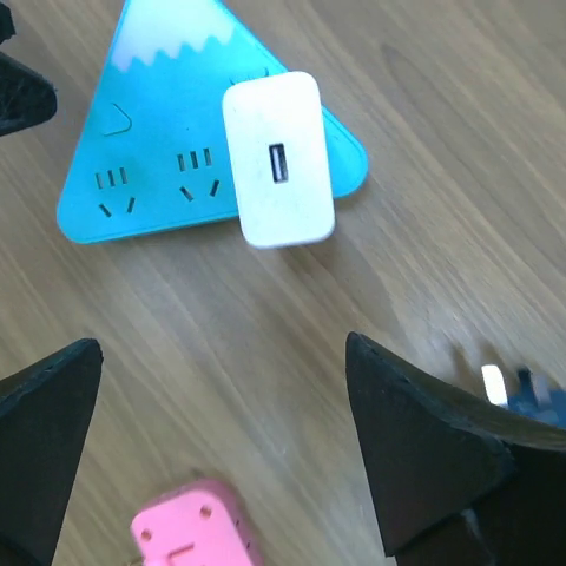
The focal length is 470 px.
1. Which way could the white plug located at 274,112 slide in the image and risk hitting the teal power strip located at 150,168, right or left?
left
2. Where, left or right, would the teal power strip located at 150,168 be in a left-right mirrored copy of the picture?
right
